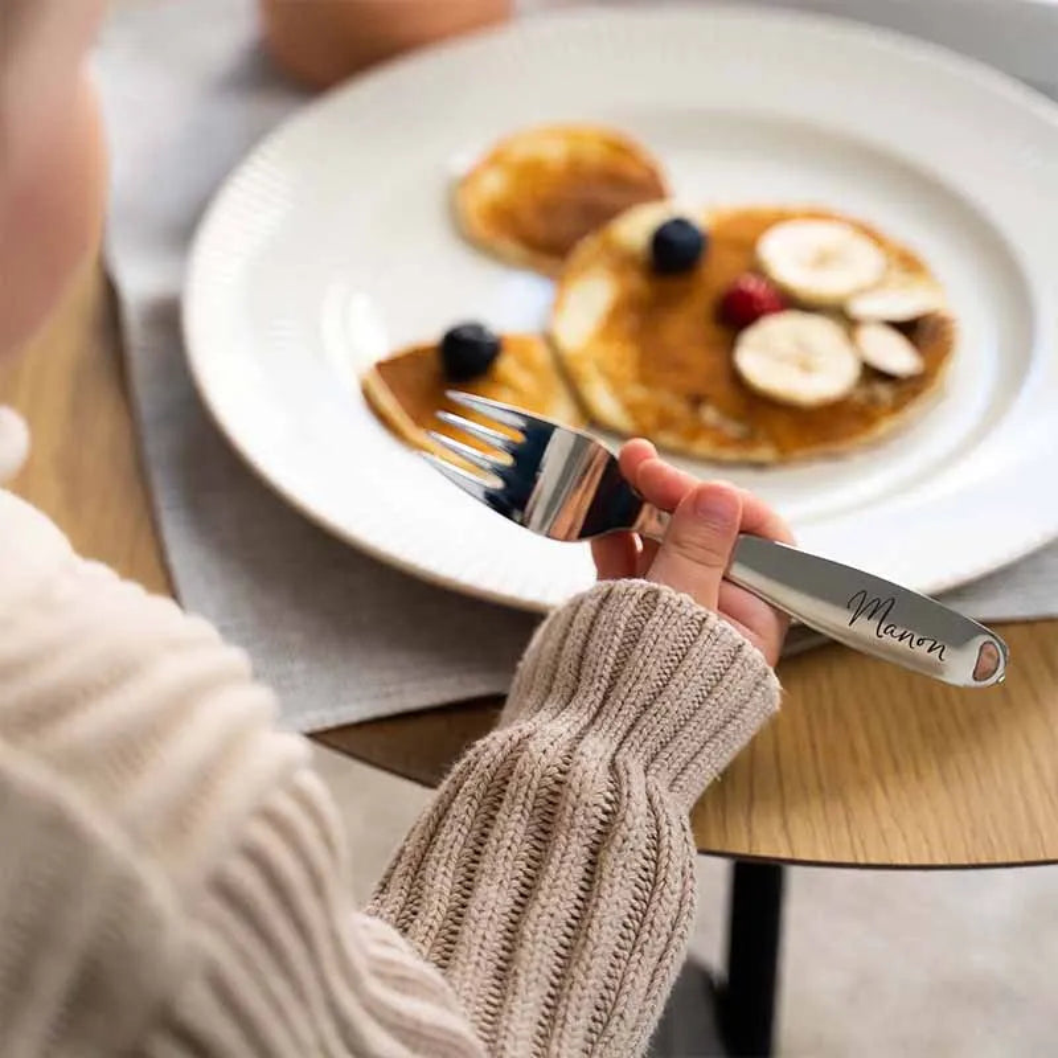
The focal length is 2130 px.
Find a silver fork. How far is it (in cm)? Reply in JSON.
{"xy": [770, 570], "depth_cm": 46.7}
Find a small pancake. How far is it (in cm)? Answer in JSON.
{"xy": [691, 352], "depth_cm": 59.0}
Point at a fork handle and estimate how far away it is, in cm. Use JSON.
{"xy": [861, 609], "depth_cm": 45.9}
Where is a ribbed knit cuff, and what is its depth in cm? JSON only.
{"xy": [647, 681], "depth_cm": 45.6}
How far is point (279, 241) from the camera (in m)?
0.597
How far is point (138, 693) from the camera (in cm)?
33.3
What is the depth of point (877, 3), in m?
0.681
